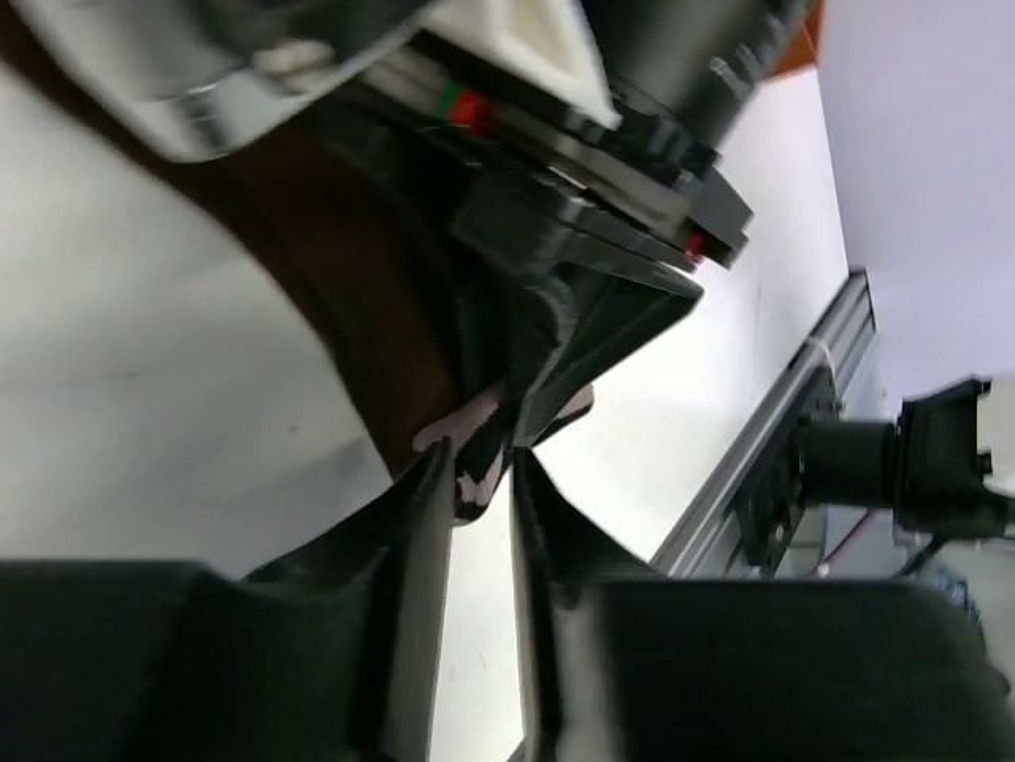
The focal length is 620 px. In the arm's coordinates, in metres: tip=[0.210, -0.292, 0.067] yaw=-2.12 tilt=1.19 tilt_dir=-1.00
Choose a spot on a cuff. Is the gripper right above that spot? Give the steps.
Cuff: at (471, 475)
Where the gripper would land: (345, 455)
Error right in the picture ≈ 0.026 m
Error up in the picture ≈ -0.006 m
Picture right, in the arm's axes = (cos(yaw), sin(yaw)) = (cos(-2.12), sin(-2.12)) = (-0.522, -0.853)
Picture up, in the arm's axes = (-sin(yaw), cos(yaw)) = (0.853, -0.522)
Move = error right · picture right + error up · picture up = 0.026 · (-0.522, -0.853) + (-0.006) · (0.853, -0.522) = (-0.019, -0.019) m
Target = tip + move = (0.210, -0.292) + (-0.019, -0.019) = (0.191, -0.311) m
Distance to move = √((-0.019)² + (-0.019)²) = 0.027 m
Lined up (within 0.02 m)? 0.027 ≥ 0.02, so no
